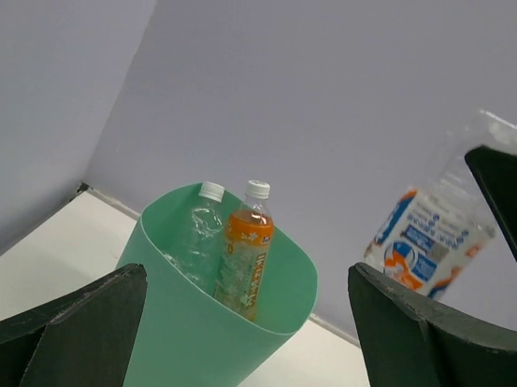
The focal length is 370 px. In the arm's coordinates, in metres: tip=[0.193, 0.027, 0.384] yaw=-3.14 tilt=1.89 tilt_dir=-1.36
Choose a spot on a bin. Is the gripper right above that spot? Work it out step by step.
Bin: at (194, 375)
Where the gripper would land: below the picture
Error right in the picture ≈ 0.068 m
Error up in the picture ≈ 0.128 m
Picture right, in the arm's axes = (cos(yaw), sin(yaw)) = (cos(-3.14), sin(-3.14)) = (-1.000, -0.002)
Picture up, in the arm's axes = (-sin(yaw), cos(yaw)) = (0.002, -1.000)
Move = error right × picture right + error up × picture up = 0.068 × (-1.000, -0.002) + 0.128 × (0.002, -1.000) = (-0.068, -0.128) m
Target = tip + move = (0.193, 0.027) + (-0.068, -0.128) = (0.125, -0.101) m
Length of the move = √((-0.068)² + (-0.128)²) = 0.145 m
Lined up (within 0.02 m)? 0.145 ≥ 0.02, so no
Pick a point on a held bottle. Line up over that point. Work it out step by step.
Held bottle: at (429, 241)
Where the gripper would land: below the picture
Error right in the picture ≈ 0.134 m
Error up in the picture ≈ 0.104 m
Picture right, in the arm's axes = (cos(yaw), sin(yaw)) = (cos(-3.14), sin(-3.14)) = (-1.000, -0.002)
Picture up, in the arm's axes = (-sin(yaw), cos(yaw)) = (0.002, -1.000)
Move = error right × picture right + error up × picture up = 0.134 × (-1.000, -0.002) + 0.104 × (0.002, -1.000) = (-0.134, -0.104) m
Target = tip + move = (0.193, 0.027) + (-0.134, -0.104) = (0.059, -0.077) m
Length of the move = √((-0.134)² + (-0.104)²) = 0.170 m
Lined up to begin with (within 0.02 m)? 0.170 ≥ 0.02, so no
